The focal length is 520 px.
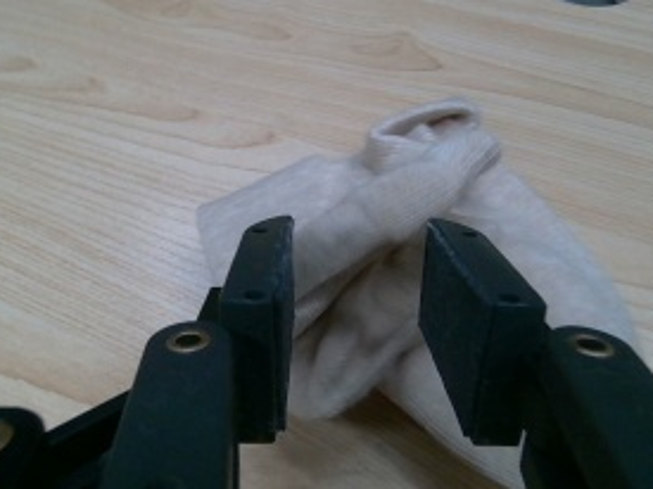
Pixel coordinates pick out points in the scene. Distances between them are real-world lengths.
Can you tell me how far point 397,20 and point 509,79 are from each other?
0.059 m

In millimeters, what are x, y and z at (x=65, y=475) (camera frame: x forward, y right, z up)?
(61, -31, -28)

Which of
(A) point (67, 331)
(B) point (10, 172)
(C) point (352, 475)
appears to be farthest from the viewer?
(B) point (10, 172)

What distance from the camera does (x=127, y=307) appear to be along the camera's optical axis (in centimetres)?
15.6

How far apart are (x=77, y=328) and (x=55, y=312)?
0.010 m

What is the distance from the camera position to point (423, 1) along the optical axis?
239mm

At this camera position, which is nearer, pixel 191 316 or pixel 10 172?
pixel 191 316

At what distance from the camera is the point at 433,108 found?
0.599 feet

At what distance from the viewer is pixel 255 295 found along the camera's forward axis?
0.251ft

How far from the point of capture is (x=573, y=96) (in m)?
0.202

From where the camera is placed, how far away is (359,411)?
0.130m

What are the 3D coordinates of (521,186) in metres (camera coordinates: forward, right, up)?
(0.169, 0.063, 0.019)

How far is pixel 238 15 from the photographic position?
0.776ft

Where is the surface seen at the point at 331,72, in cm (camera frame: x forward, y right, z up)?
(21.3, 0.2, 7.1)

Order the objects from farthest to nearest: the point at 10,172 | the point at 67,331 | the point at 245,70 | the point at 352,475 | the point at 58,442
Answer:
the point at 245,70 > the point at 10,172 > the point at 67,331 > the point at 352,475 > the point at 58,442

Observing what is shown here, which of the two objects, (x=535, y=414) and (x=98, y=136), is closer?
(x=535, y=414)

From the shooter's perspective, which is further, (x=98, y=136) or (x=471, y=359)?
(x=98, y=136)

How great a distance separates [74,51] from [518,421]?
0.232 meters

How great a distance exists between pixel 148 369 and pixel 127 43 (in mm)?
205

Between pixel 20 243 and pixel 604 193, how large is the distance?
0.197 meters

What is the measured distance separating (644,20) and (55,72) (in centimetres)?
25.7

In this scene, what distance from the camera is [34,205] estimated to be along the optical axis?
17.8 centimetres

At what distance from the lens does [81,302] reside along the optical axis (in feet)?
0.515
